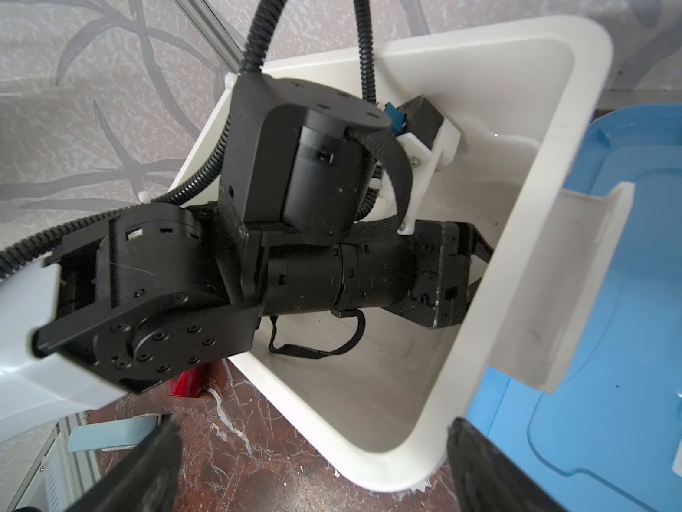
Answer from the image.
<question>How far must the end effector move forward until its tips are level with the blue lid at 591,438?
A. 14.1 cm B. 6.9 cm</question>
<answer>B.</answer>
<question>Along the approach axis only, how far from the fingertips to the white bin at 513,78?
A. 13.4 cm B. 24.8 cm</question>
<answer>A.</answer>
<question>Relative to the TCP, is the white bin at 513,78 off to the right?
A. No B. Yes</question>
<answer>B.</answer>
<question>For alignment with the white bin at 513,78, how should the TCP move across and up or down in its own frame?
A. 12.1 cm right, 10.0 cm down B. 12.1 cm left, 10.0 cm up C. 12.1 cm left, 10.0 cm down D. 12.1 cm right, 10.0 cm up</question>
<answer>D.</answer>
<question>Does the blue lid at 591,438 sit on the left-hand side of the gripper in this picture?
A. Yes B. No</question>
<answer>B.</answer>
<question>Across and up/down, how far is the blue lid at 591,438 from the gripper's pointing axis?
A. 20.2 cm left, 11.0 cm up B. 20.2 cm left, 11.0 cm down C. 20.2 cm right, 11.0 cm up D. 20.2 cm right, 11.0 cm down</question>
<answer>D.</answer>
